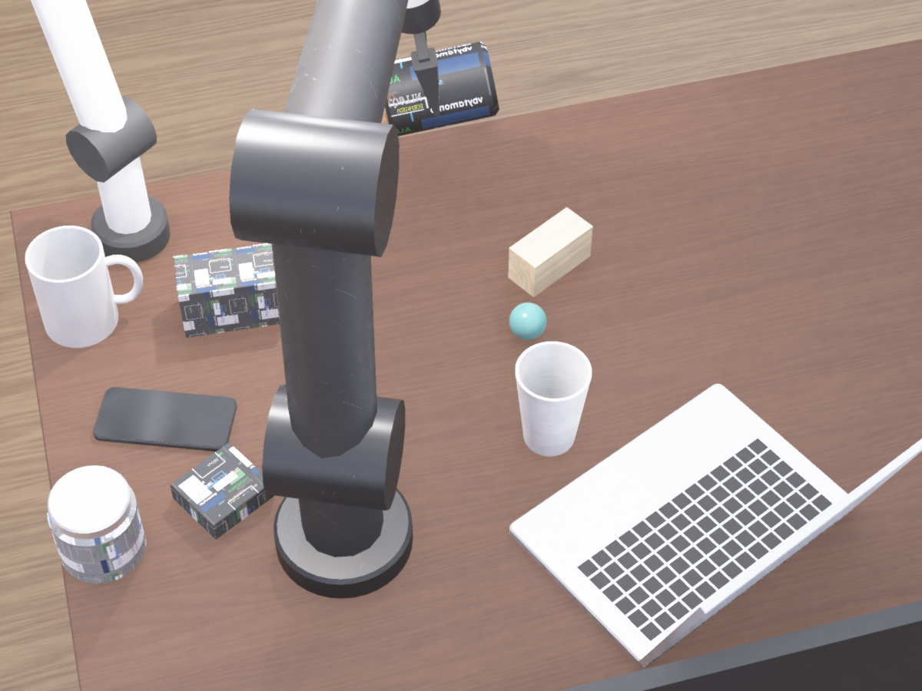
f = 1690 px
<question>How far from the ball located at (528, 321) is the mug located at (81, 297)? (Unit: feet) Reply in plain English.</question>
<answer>As the crow flies, the mug located at (81, 297) to the ball located at (528, 321) is 1.6 ft.</answer>
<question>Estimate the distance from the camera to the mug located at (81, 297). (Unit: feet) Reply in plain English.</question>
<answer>The mug located at (81, 297) lies at roughly 6.2 ft from the camera.</answer>
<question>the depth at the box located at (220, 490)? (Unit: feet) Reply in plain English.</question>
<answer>The distance from the camera to the box located at (220, 490) is 5.9 ft.</answer>
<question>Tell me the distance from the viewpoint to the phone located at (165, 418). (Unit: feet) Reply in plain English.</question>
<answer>The phone located at (165, 418) has a depth from the camera of 6.1 ft.</answer>
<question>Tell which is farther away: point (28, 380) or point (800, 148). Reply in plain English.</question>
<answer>Between point (28, 380) and point (800, 148), the greater distance from the camera belongs to point (28, 380).</answer>
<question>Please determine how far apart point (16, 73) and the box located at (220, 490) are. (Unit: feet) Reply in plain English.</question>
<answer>Measured in 3D, the distance from point (16, 73) to the box located at (220, 490) is 6.0 ft.</answer>
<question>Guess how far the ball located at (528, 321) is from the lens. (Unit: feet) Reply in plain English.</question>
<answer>From where the picture was taken, the ball located at (528, 321) is about 6.3 ft away.</answer>
